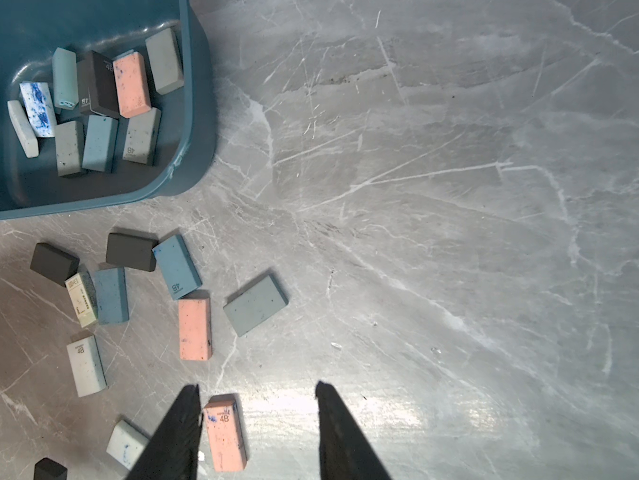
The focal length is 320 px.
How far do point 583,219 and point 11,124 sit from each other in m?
0.47

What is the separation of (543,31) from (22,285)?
18.24 inches

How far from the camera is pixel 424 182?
0.770 ft

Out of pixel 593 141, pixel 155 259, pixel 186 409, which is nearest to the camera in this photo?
pixel 186 409

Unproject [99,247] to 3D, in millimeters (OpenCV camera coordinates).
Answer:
(-199, 6, 258)

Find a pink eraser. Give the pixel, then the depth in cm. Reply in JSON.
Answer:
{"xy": [225, 434], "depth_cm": 24.1}

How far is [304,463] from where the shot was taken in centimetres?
24.6

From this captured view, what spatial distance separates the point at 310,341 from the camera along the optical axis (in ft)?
0.80

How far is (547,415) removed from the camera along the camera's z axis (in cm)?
23.2

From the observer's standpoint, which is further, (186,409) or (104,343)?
(104,343)

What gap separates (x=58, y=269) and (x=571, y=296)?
1.265ft

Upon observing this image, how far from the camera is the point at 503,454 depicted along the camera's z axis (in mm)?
234

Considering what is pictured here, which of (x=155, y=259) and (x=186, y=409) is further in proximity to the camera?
(x=155, y=259)

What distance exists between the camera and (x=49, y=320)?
26.5cm

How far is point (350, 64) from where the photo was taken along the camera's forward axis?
0.24 meters

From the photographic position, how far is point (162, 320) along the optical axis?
254 millimetres

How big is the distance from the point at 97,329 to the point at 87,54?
0.22 meters

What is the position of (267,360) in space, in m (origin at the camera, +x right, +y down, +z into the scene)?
(-0.042, 0.085, 0.247)
